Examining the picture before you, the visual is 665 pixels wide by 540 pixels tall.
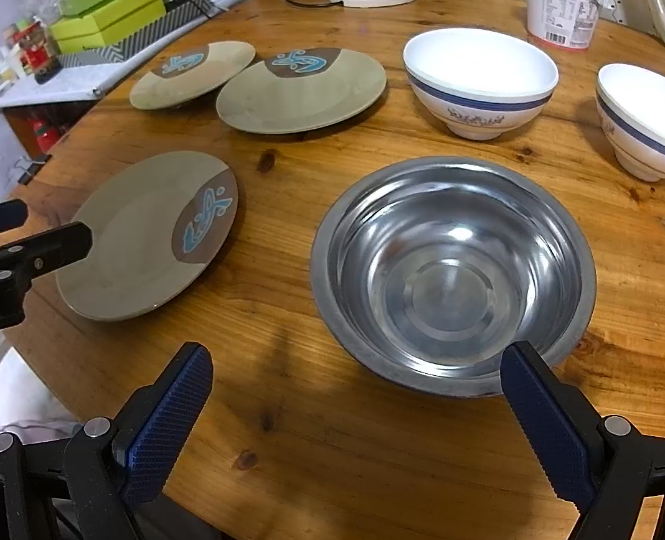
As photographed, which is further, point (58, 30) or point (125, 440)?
point (58, 30)

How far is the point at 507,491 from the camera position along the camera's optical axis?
0.132m

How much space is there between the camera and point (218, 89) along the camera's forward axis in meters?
0.359

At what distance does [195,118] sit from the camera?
1.084 feet

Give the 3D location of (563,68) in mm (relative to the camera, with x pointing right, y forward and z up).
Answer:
(249, 315, 214)

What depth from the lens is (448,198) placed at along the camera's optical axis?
0.199 meters

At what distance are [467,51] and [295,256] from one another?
0.208m

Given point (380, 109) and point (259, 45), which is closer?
point (380, 109)

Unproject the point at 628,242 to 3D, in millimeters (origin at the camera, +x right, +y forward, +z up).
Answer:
(187, 189, 14)

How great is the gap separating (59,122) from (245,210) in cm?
105.8

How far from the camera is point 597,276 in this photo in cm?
18.2

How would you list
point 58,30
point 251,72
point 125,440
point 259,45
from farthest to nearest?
point 58,30 > point 259,45 > point 251,72 > point 125,440

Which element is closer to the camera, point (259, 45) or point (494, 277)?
point (494, 277)

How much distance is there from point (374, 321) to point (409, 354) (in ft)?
0.074

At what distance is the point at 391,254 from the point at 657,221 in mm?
195

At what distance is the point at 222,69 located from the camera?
37.0 centimetres

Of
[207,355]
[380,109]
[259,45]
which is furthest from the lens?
[259,45]

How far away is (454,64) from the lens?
0.825 ft

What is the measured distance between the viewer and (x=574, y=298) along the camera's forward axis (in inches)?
5.58

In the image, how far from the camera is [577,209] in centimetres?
21.0

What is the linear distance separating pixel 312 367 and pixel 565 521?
0.142 metres

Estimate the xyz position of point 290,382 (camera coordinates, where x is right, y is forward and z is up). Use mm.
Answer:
(-20, 179, -54)

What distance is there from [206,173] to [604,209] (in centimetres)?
28.1
